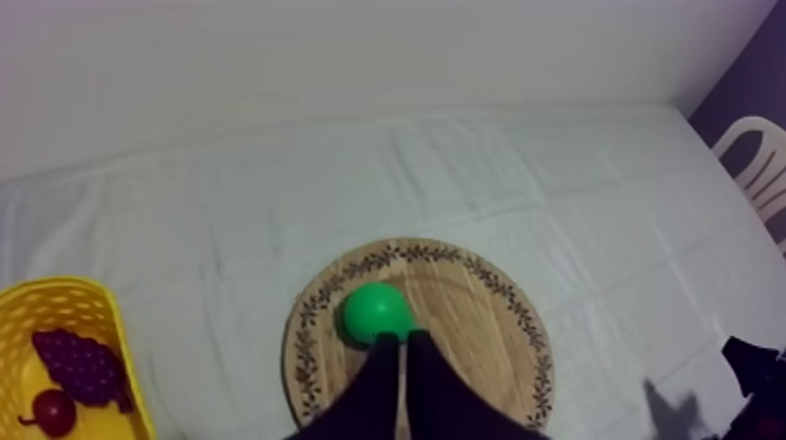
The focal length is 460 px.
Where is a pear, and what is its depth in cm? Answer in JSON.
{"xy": [377, 313], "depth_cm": 46.4}
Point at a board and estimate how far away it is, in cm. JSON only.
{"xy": [478, 341], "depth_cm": 51.9}
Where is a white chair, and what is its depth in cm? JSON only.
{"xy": [755, 164], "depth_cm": 88.8}
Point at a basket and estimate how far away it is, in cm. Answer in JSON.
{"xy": [88, 298], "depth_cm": 36.6}
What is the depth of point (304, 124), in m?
0.687
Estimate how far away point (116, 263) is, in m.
0.483
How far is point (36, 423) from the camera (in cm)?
32.6
